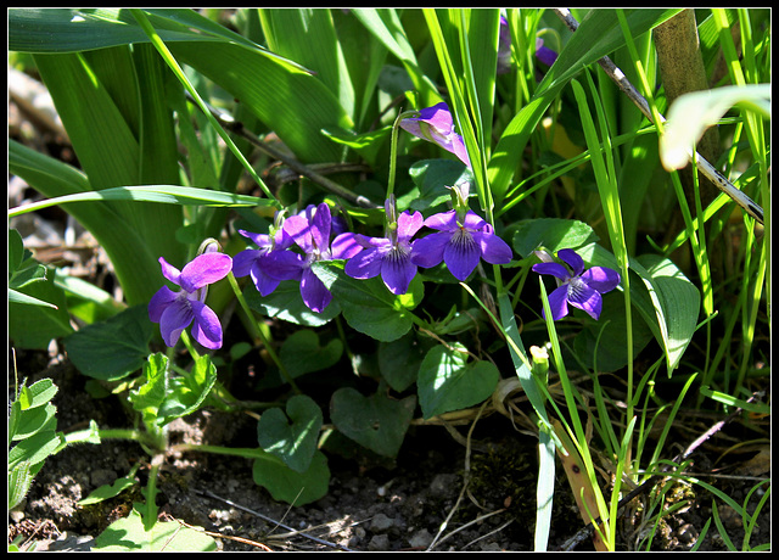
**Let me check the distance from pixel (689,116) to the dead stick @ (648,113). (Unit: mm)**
147 millimeters

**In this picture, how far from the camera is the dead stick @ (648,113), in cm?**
36.0 centimeters

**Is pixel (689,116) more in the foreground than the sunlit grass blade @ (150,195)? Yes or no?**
yes

